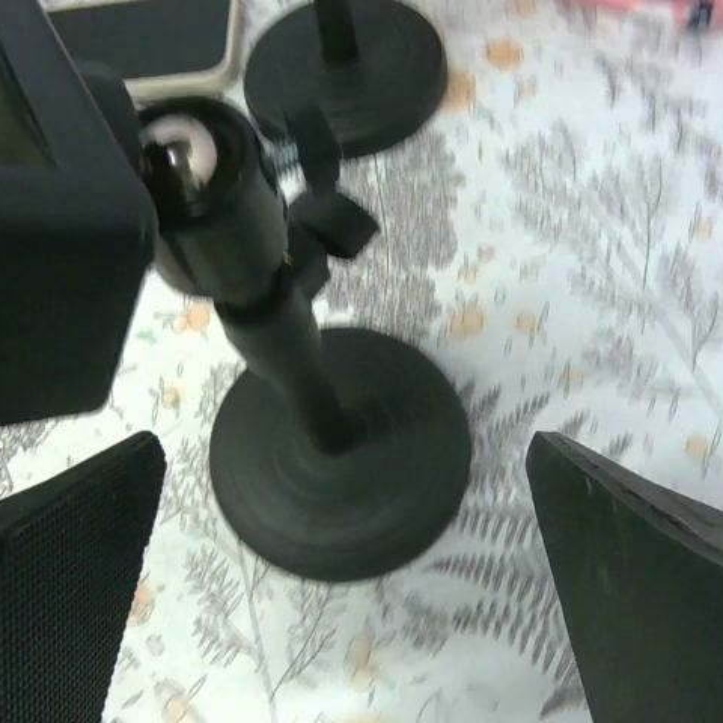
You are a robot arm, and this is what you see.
With respect to the fingers, the phone at <163, 41> is located on the left.
The stand at <350, 56> is located 26.6 centimetres from the end effector's fingertips.
Counting only the direction the gripper points, the phone at <163, 41> is ahead of the jaw tips by 30.8 centimetres.
